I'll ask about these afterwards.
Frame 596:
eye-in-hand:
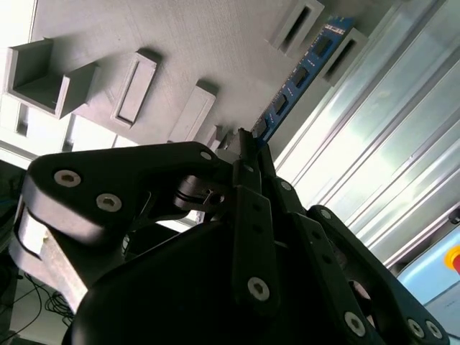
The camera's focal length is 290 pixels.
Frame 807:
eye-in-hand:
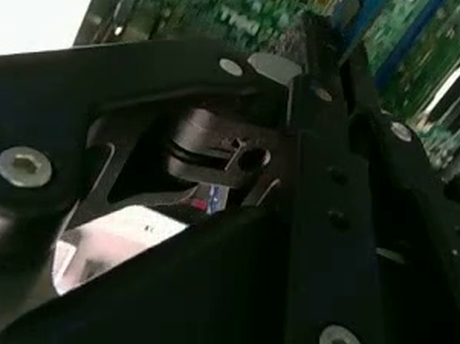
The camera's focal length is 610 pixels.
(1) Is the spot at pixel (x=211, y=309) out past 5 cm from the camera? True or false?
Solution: true
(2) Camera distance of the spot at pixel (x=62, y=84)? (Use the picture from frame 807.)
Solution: approx. 9.2 cm
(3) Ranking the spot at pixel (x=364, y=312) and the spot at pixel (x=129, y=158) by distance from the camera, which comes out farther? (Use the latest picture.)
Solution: the spot at pixel (x=129, y=158)
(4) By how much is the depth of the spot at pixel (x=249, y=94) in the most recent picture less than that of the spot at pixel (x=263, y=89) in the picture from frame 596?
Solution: 9.8 cm
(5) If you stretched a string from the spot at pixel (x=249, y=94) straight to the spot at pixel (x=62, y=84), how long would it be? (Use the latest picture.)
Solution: approx. 4.0 cm
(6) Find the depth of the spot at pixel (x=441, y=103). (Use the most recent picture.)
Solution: approx. 31.6 cm
